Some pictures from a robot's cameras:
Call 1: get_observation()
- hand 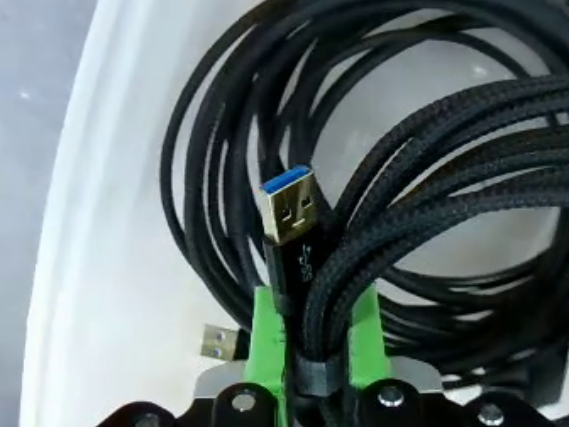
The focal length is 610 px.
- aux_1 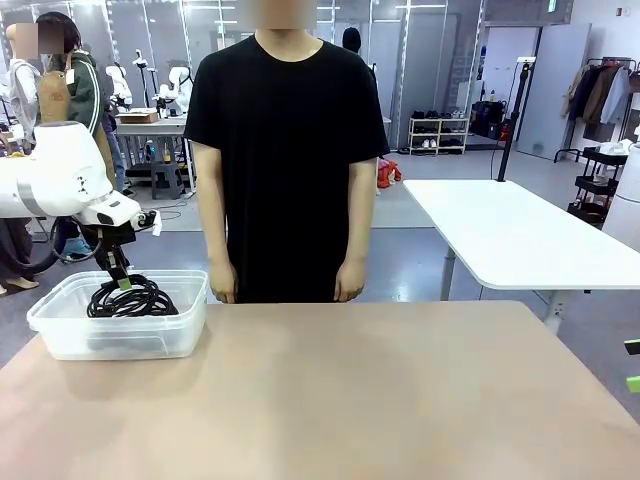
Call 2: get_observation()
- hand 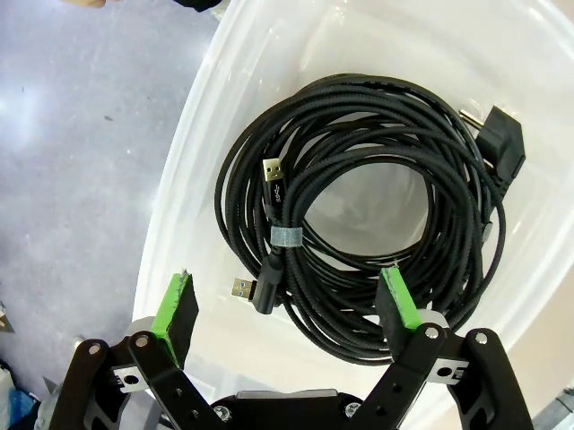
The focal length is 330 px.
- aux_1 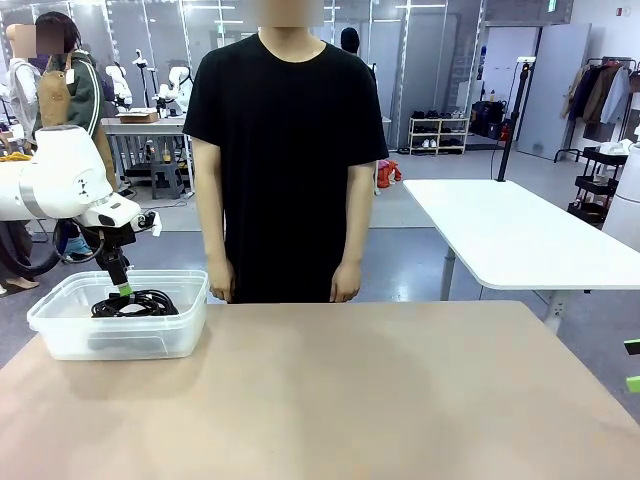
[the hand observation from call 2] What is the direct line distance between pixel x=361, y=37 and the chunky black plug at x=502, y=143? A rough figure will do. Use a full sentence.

The vector from pixel x=361, y=37 to the chunky black plug at x=502, y=143 has a length of 0.12 m.

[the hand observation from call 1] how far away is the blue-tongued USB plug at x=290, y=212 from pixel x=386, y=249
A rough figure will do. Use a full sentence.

The estimated distance from the blue-tongued USB plug at x=290, y=212 to pixel x=386, y=249 is 0.02 m.

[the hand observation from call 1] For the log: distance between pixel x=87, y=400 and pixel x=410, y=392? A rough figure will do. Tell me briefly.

Pixel x=87, y=400 and pixel x=410, y=392 sit about 0.17 m from each other.

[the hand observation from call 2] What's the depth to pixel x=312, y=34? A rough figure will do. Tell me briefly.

Pixel x=312, y=34 appears at a camera distance of 0.19 m.

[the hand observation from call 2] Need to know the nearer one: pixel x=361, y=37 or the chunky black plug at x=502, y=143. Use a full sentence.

Weighing pixel x=361, y=37 against the chunky black plug at x=502, y=143 for camera distance, the nearer is the chunky black plug at x=502, y=143.

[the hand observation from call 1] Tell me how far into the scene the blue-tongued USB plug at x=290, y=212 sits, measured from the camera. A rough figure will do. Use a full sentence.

The blue-tongued USB plug at x=290, y=212 appears at a camera distance of 0.14 m.

